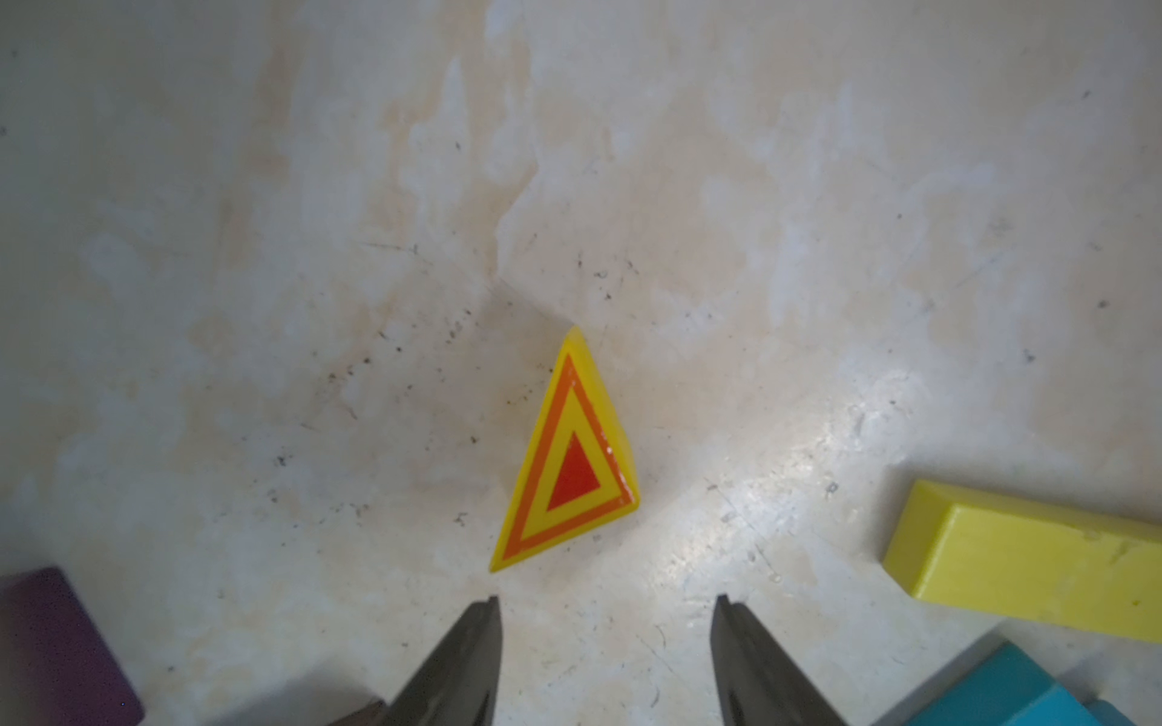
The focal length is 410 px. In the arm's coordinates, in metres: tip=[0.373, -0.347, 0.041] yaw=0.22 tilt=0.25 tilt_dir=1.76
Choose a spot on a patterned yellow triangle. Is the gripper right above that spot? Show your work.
Patterned yellow triangle: at (565, 459)
Going straight down, the gripper lands at: (594, 551)
Error right in the image ≈ -0.007 m
Error up in the image ≈ 0.037 m
Image right, in the arm's axes = (cos(yaw), sin(yaw)) = (cos(0.22), sin(0.22)) = (0.976, 0.218)
Image up, in the arm's axes = (-sin(yaw), cos(yaw)) = (-0.218, 0.976)
Move = error right × image right + error up × image up = -0.007 × (0.976, 0.218) + 0.037 × (-0.218, 0.976) = (-0.015, 0.035) m
Goal = tip + move = (0.373, -0.347) + (-0.015, 0.035) = (0.358, -0.312) m
Distance to move = √((-0.015)² + 0.035²) = 0.038 m
Lined up (within 0.02 m)? 0.038 ≥ 0.02, so no
